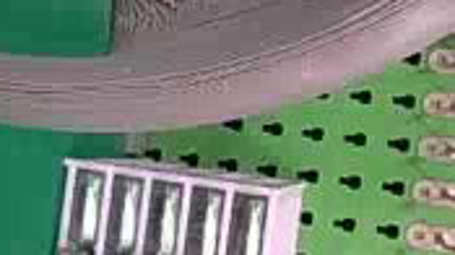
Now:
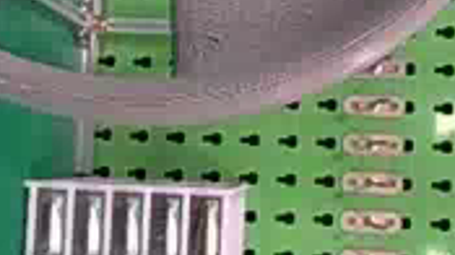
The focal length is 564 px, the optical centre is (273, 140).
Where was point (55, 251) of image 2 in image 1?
[89, 236]
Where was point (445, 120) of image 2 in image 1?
out of view
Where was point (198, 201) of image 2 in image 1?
[242, 200]
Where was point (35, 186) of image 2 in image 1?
[74, 165]
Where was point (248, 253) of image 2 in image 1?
out of view
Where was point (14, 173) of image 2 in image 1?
[52, 149]
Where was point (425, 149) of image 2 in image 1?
out of view
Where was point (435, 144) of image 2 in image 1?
out of view
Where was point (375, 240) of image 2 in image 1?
out of view
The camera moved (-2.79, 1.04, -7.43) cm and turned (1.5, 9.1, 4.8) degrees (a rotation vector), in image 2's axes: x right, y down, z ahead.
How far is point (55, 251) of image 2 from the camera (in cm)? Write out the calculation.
Same point in image 1: (89, 236)
Lens distortion: small
With the camera's turn undone = (89, 236) rotated by (-1.5, -9.1, -4.8) degrees = (-7, 278)
Shift in x = -7 - 55 = -62 px
Pixels from centre = -7 - 273 = -280 px
Depth = (focal length * move right - pixels from centre * move ahead) / shift = (564 * (-2.79) - (-280) * (-7.43)) / (-62) = (-1573.56 - 2080.4) / (-62) = -3653.96 / (-62) = 58.9 cm
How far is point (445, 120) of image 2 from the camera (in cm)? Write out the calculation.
Same point in image 1: out of view, so can't triangulate
Estimated depth ~ 71.2 cm
